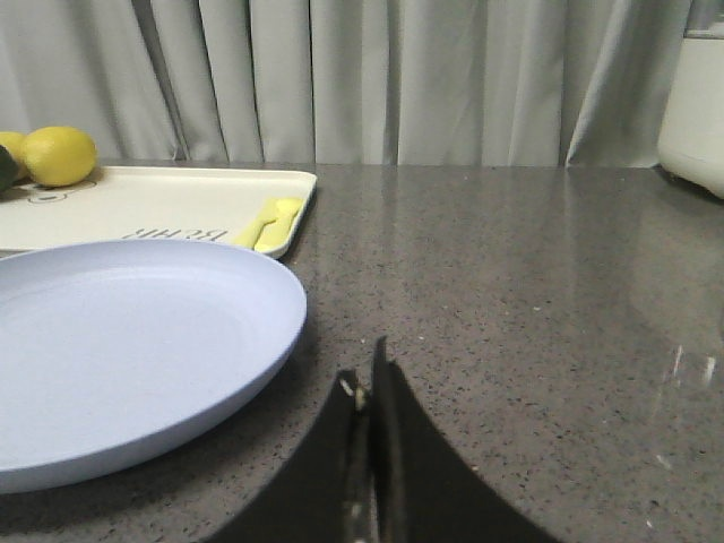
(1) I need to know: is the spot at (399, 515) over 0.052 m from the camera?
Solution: yes
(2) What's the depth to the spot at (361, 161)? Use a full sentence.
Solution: Seen from the camera, the spot at (361, 161) lies at a depth of 0.767 m.
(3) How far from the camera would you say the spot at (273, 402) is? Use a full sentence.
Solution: Looking through the camera, the spot at (273, 402) is about 0.272 m away.
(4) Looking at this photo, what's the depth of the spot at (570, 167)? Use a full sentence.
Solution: From where the picture was taken, the spot at (570, 167) is about 0.742 m away.
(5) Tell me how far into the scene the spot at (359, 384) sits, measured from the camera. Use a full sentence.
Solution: The spot at (359, 384) sits 0.103 m from the camera.
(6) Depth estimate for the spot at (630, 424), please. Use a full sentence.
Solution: The distance from the camera to the spot at (630, 424) is 0.259 m.
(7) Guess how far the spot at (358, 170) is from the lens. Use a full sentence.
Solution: The spot at (358, 170) is at a depth of 0.730 m.
